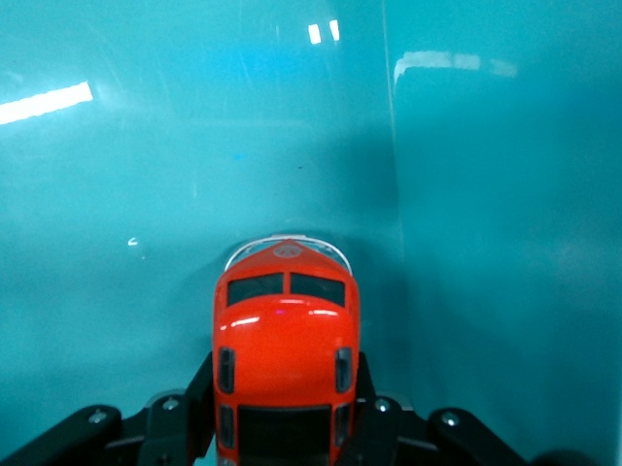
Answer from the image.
Tell me if the blue box at x=146, y=175 is nearer to the camera than 7 cm.
(a) Yes
(b) No
-> b
How far is the bus at x=285, y=340 from me, looking through this camera?
(a) 5.5 cm
(b) 10.9 cm
-> b
Work out how far pixel x=352, y=85 is from the camera's viewpoint.
(a) 24.9 cm
(b) 16.2 cm
-> b
How far is pixel x=312, y=233 beyond pixel x=463, y=221 as seen from the camera?
(a) 13.2 cm
(b) 5.7 cm
(c) 3.7 cm
(d) 8.7 cm
-> c
